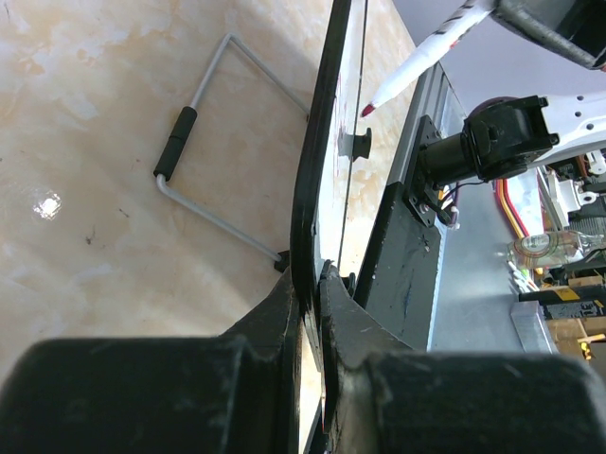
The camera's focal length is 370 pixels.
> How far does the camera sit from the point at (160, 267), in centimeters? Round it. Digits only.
21
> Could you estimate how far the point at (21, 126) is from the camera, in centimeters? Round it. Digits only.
17
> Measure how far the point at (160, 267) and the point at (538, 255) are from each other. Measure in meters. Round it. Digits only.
0.74
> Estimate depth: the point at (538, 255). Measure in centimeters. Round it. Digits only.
72
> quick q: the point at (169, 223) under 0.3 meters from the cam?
yep
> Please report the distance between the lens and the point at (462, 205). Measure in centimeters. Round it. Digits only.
62
